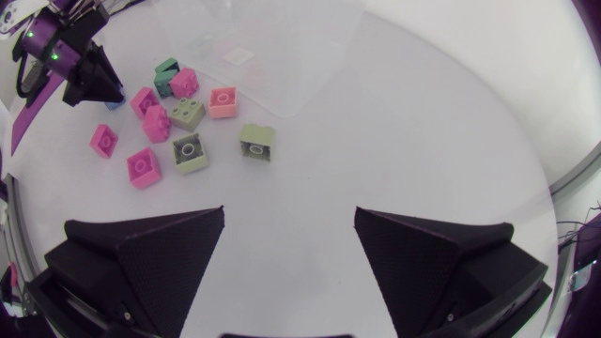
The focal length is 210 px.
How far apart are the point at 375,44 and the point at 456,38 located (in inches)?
11.52

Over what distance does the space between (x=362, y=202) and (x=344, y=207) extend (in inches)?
0.84

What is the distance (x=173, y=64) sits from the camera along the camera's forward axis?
0.804 feet

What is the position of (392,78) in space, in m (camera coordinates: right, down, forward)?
(0.170, -0.134, 0.313)

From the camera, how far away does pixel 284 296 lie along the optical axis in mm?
154

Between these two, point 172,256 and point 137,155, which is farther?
point 137,155

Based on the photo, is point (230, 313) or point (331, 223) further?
point (331, 223)

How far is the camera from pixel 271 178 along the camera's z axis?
0.682 ft

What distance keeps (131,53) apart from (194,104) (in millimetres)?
287

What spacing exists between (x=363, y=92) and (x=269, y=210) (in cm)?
21.0

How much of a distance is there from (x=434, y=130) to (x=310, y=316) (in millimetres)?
291

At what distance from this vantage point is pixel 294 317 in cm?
14.4

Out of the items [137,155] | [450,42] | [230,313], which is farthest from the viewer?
[450,42]

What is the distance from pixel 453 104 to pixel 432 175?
19.2cm

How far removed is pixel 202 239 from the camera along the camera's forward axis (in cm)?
7.1

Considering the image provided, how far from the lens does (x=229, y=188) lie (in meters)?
0.199

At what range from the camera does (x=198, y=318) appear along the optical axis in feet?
0.438

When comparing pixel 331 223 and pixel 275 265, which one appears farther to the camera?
pixel 331 223

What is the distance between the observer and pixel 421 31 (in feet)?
1.423

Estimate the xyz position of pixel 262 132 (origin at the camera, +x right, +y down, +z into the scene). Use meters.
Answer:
(-0.027, -0.023, 0.195)

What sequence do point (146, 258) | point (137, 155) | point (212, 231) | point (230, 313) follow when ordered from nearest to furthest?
point (146, 258)
point (212, 231)
point (230, 313)
point (137, 155)

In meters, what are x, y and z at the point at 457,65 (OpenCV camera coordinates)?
(0.450, -0.253, 0.409)

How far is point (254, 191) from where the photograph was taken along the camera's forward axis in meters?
0.200
